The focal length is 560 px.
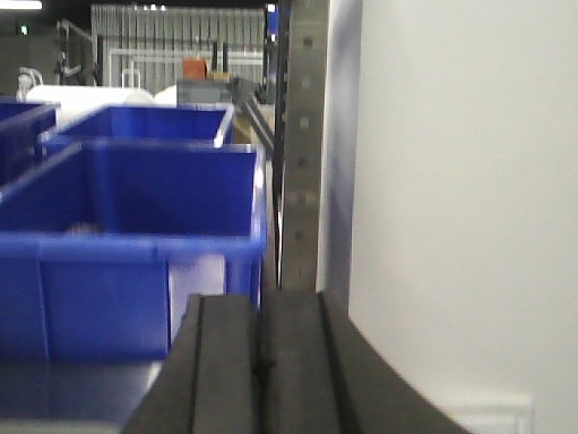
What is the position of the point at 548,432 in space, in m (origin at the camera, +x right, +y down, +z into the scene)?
(0.382, 0.317, 0.882)

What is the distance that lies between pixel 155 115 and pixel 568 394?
0.992 metres

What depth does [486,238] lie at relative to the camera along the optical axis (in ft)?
2.741

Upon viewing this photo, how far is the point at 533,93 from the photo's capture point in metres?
0.787

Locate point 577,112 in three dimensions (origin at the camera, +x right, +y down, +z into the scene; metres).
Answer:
(0.395, -0.144, 0.791)

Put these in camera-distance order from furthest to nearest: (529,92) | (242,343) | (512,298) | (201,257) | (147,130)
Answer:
1. (147,130)
2. (512,298)
3. (529,92)
4. (201,257)
5. (242,343)

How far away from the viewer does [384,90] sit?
79.6 centimetres

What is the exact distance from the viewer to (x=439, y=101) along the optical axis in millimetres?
795

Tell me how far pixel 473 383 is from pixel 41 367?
0.608 metres

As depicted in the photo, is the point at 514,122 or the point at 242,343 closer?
the point at 242,343

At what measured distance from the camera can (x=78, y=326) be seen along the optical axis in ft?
2.035

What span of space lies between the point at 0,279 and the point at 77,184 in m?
0.383

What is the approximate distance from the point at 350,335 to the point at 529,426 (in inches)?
35.51

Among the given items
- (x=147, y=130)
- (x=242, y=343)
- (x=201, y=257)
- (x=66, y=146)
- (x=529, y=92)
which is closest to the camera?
(x=242, y=343)

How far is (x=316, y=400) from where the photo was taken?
0.276 feet

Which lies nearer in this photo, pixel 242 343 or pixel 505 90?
pixel 242 343

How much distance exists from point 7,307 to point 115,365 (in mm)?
135

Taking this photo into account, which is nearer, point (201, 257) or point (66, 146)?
point (201, 257)

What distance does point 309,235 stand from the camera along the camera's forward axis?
2.445 feet

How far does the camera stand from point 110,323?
621mm

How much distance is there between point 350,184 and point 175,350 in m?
0.761

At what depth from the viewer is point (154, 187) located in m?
1.011

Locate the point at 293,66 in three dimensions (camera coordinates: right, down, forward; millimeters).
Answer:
(6, -183, 674)
